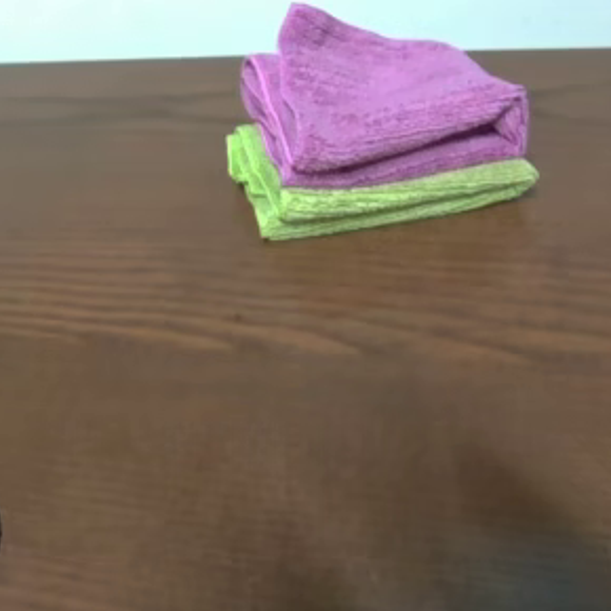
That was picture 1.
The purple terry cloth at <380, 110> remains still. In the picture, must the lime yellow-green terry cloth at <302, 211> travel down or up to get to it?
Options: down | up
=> up
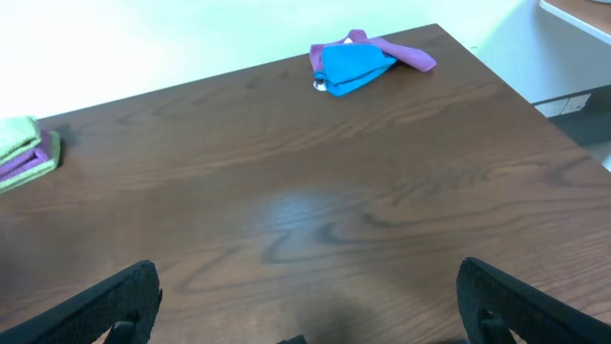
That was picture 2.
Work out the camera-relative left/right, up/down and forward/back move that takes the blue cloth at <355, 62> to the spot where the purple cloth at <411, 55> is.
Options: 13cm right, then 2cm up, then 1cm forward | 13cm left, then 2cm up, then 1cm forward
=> 13cm right, then 2cm up, then 1cm forward
